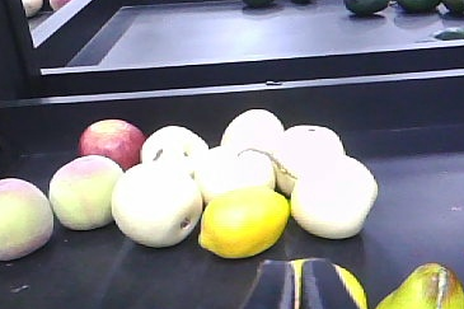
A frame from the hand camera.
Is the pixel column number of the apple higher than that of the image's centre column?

no

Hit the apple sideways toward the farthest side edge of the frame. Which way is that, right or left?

right

